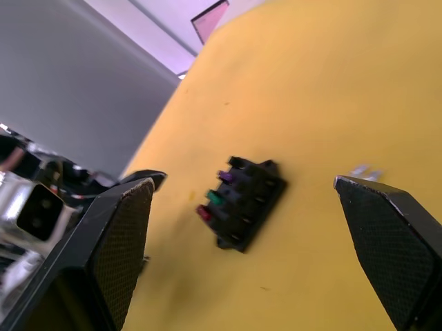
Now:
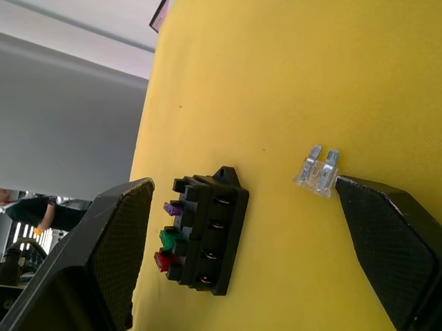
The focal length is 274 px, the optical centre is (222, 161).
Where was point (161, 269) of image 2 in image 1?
[204, 219]
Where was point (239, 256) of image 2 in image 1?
[267, 227]
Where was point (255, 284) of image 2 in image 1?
[280, 246]
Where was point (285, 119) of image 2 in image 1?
[336, 140]
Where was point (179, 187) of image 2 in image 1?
[235, 163]
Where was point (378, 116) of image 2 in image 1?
[409, 155]
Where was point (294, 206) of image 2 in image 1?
[330, 198]
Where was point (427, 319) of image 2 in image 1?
on the gripper
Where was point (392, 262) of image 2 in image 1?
on the gripper
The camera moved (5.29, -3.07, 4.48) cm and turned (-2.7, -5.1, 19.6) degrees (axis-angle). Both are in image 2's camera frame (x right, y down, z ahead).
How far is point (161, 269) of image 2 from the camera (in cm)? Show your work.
Same point in image 1: (204, 219)
Lens distortion: small
Without the rotation = (204, 219) rotated by (2.7, 5.1, -19.6) degrees = (246, 204)
Parallax in x = 246 − 161 = 85 px
Pixels from centre = 246 − 222 = 24 px
Depth = (focal length × move right − pixels from centre × move ahead) / parallax = (274 × 5.29 − 24 × 4.48) / 85 = (1449.46 − 107.52) / 85 = 1341.94 / 85 = 15.8 cm
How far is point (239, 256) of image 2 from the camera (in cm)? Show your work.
Same point in image 1: (267, 227)
Lens distortion: small
Without the rotation = (267, 227) rotated by (2.7, 5.1, -19.6) degrees = (309, 192)
Parallax in x = 309 − 239 = 70 px
Pixels from centre = 309 − 222 = 87 px
Depth = (focal length × move right − pixels from centre × move ahead) / parallax = (274 × 5.29 − 87 × 4.48) / 70 = (1449.46 − 389.76) / 70 = 1059.7 / 70 = 15.1 cm
